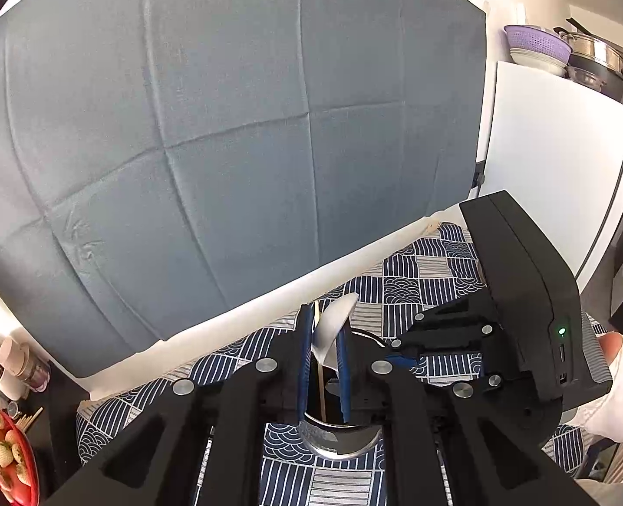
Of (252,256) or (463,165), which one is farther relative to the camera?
(463,165)

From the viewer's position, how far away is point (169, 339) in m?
0.425

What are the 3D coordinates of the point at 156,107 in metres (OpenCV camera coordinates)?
(-0.183, -0.168, 0.240)

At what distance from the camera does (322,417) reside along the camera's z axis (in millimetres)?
188

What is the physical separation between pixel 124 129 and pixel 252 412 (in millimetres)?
323

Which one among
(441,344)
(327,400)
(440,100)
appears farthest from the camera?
(440,100)

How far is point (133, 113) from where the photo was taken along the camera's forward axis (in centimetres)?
22.7

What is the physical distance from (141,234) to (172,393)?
1.035 feet

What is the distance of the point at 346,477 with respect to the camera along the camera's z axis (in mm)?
247

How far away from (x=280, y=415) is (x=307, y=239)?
0.419 meters

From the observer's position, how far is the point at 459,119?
54.3 centimetres

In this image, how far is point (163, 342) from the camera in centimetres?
41.9

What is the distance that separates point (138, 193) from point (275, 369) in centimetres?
30.9

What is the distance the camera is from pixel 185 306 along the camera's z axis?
1.351ft

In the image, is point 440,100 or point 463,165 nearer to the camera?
point 440,100

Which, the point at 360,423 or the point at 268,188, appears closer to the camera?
the point at 360,423

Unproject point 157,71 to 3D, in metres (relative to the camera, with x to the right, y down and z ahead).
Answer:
(-0.180, -0.207, 0.217)

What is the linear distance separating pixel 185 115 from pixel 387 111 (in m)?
0.337

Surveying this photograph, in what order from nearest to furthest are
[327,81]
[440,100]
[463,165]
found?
[327,81] < [440,100] < [463,165]

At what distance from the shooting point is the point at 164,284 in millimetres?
368

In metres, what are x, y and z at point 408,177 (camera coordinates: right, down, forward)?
(0.212, -0.166, 0.545)

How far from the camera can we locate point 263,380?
0.074m

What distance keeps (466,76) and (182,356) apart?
877 millimetres
